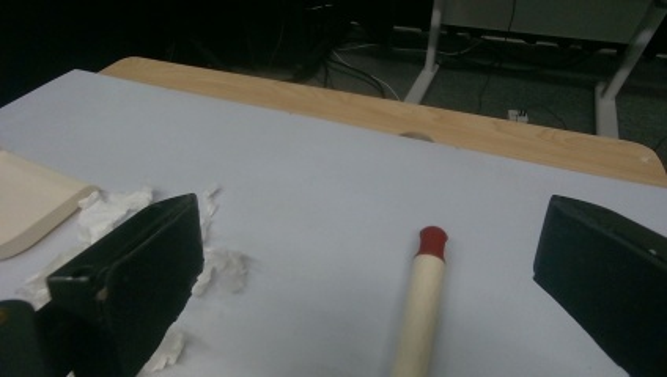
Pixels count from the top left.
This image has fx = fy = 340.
What depth does the camera see the brush handle near 422,307 at in cm? Answer: The distance from the camera to the brush handle near 422,307 is 22.8cm.
From where this photo was taken, how far away is the spot at 390,186 in cm? Answer: The spot at 390,186 sits 32.6cm from the camera.
How far back from the lens is the spot at 233,261 in cm? Answer: The photo places the spot at 233,261 at a depth of 26.4cm.
